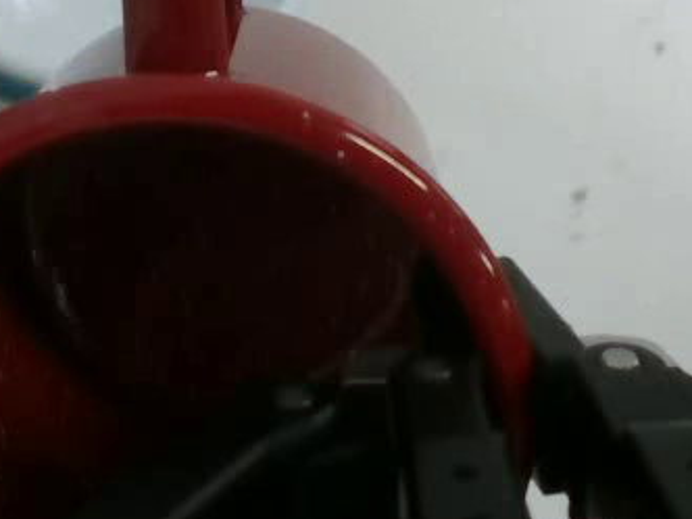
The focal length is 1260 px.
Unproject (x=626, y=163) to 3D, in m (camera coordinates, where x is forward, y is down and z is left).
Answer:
(0.562, -0.043, -0.123)

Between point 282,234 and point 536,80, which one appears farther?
point 536,80

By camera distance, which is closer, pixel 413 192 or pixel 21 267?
pixel 413 192

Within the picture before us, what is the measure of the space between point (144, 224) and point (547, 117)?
370 millimetres

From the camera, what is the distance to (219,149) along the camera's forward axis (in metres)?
0.211

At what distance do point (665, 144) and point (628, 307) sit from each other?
0.293ft

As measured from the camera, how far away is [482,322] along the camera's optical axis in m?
0.159

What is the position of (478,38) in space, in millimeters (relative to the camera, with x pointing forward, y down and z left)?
(571, -100, -60)

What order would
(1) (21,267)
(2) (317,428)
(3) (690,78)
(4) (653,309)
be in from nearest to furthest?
1. (2) (317,428)
2. (1) (21,267)
3. (4) (653,309)
4. (3) (690,78)

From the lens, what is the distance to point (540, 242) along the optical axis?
53.0 centimetres

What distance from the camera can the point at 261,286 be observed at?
0.223m

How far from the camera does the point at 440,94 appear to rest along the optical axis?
55.1cm

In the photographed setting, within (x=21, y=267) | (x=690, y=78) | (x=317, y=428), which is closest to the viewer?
(x=317, y=428)

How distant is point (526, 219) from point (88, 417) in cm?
33.9

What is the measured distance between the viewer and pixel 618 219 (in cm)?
54.7

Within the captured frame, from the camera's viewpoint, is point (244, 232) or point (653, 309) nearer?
point (244, 232)

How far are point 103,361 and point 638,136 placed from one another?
1.295 feet

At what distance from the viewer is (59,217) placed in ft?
0.705

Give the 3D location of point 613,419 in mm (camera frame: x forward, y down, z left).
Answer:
(140, 17, -29)

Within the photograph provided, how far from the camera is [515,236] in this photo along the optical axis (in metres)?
0.528

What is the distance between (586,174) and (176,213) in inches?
14.30

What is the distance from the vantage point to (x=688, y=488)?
121 mm
